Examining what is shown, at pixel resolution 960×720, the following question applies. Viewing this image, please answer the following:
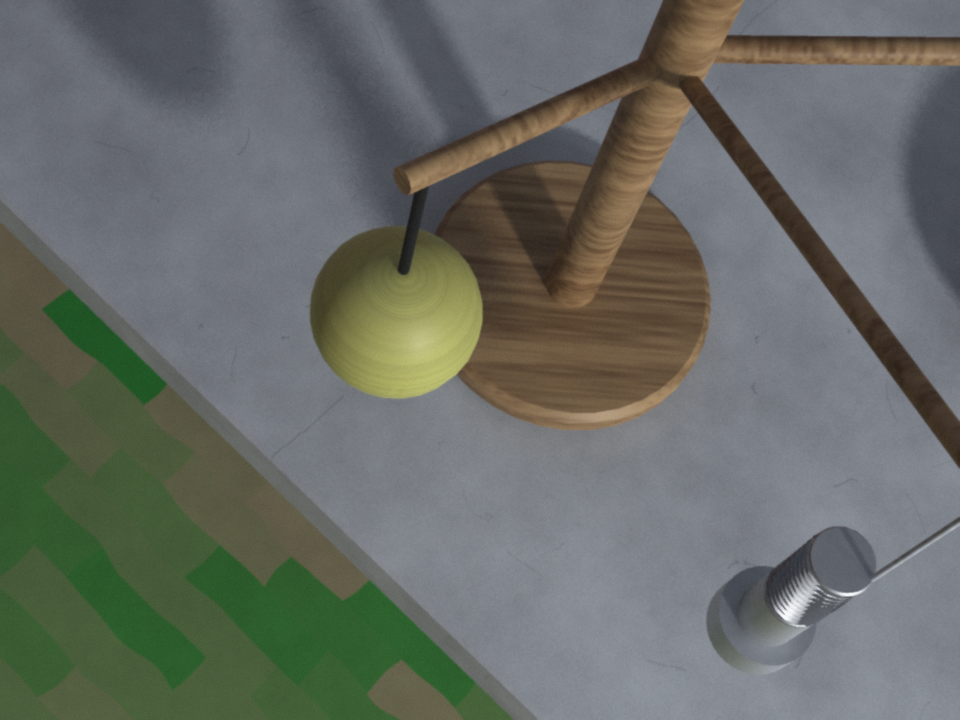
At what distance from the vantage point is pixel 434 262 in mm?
469

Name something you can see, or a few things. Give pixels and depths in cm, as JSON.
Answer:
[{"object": "bolt", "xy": [788, 600], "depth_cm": 41.9}]

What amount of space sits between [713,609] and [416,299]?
133 millimetres

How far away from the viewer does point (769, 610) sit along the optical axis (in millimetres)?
430

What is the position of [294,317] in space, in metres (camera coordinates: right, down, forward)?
(-0.073, -0.017, 0.585)

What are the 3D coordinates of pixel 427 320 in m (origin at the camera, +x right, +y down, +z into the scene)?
(-0.016, -0.012, 0.464)

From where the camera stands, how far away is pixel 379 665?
53.62 inches

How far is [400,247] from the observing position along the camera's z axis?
46.9 centimetres

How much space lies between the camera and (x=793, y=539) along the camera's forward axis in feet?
1.900

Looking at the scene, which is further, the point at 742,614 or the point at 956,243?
the point at 956,243

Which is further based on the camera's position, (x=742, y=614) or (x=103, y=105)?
(x=103, y=105)

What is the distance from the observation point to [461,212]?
1.962 feet

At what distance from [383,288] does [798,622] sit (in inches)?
6.28

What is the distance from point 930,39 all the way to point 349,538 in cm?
27.0

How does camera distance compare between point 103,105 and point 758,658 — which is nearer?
point 758,658

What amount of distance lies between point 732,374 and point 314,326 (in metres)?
0.200

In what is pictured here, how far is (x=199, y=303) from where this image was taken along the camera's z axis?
0.581 metres

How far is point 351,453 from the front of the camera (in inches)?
22.29
